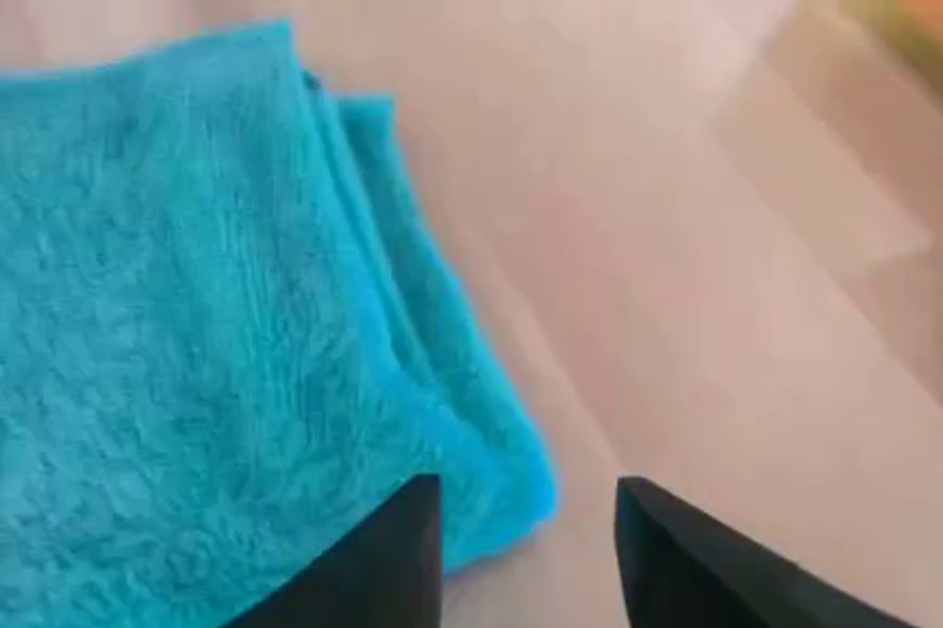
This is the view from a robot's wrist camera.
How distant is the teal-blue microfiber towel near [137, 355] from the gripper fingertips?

around 9.3 cm

